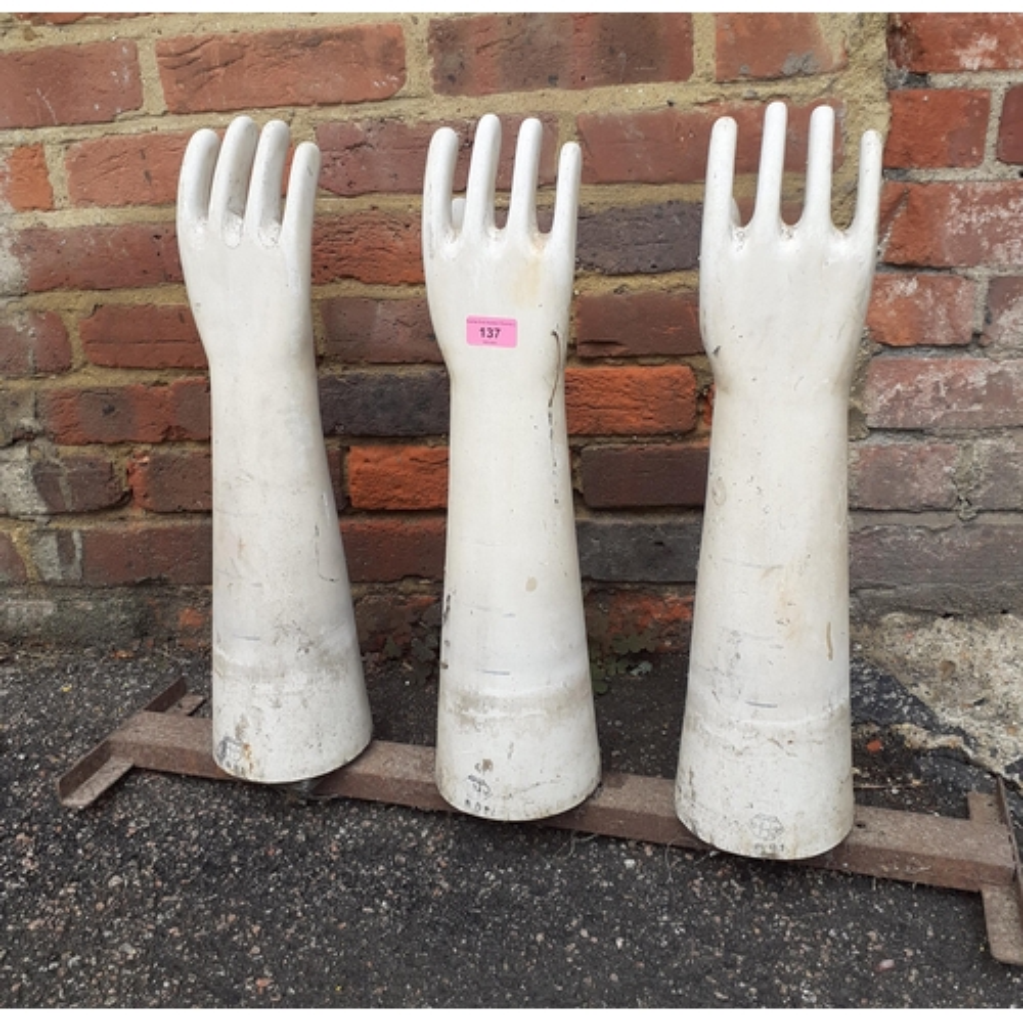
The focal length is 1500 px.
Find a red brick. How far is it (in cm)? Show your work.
Position in the image: (557, 52)
Endpoints: (430, 56), (692, 46)
Size in pixels = sqrt((692 - 430)^2 + (56 - 46)^2) = 262 px
Real size: about 21.5 cm
Distance = focal length * real size / size in pixels = 1500 * 21.5 / 262 = 123.1 cm
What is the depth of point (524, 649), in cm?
110.2
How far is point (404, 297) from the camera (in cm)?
130.6
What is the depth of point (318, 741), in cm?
117.7
